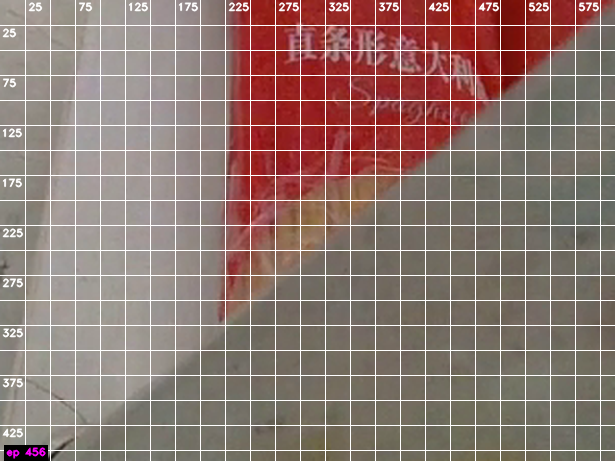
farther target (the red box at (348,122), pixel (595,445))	The red box at (348,122).
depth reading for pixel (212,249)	199 mm.
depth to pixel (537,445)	47 mm.
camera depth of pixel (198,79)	215 mm.
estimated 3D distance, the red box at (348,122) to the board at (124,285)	67 mm.
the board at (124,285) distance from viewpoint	188 mm.
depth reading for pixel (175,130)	208 mm.
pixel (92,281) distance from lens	185 mm.
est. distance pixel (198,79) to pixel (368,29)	47 mm.
